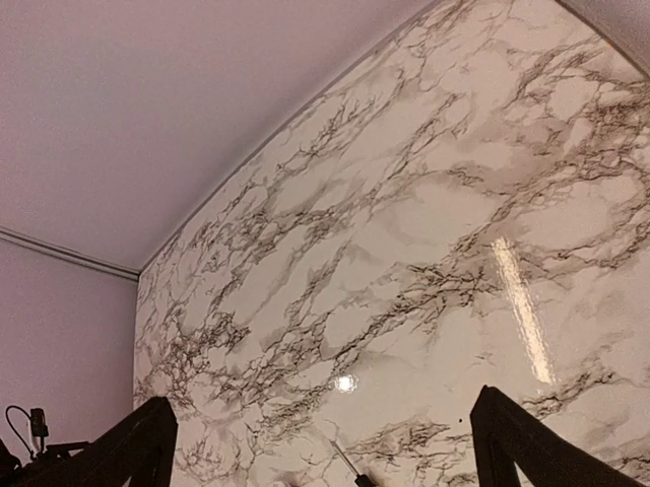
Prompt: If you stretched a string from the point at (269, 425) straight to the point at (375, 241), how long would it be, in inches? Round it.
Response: 10 in

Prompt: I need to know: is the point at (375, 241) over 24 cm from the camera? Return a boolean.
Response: True

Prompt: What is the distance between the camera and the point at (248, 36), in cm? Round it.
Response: 46 cm

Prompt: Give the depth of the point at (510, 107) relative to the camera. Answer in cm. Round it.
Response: 29 cm

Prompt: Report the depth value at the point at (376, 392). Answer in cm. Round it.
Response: 31 cm

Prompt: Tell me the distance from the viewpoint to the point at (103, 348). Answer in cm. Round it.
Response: 83 cm

